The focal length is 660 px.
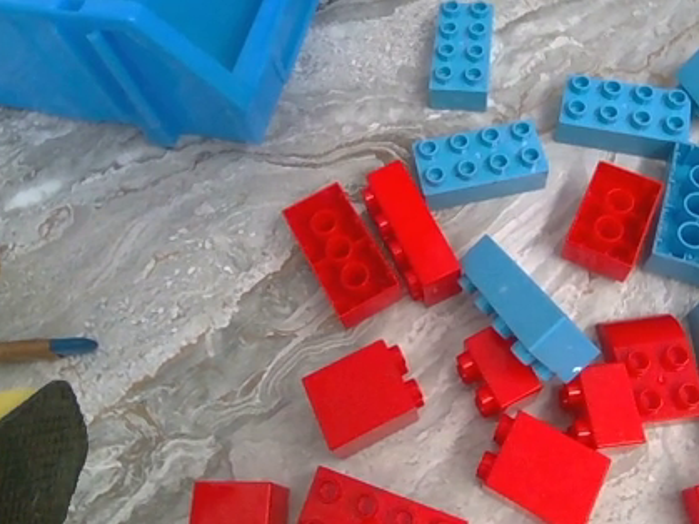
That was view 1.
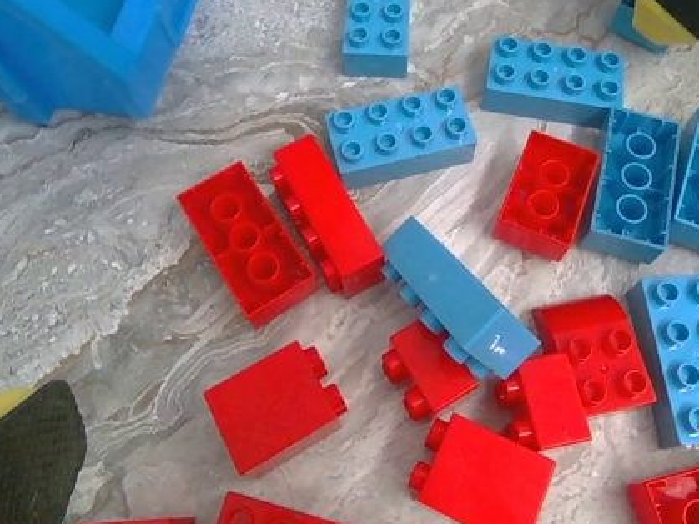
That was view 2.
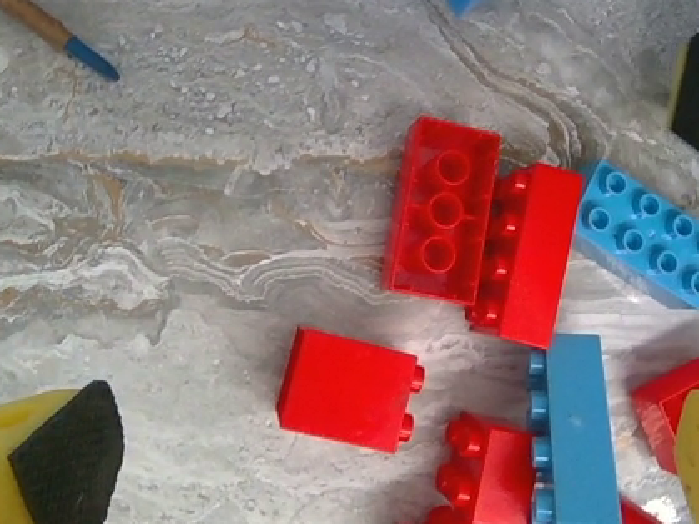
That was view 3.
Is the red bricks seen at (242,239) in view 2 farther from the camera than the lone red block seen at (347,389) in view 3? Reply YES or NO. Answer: YES.
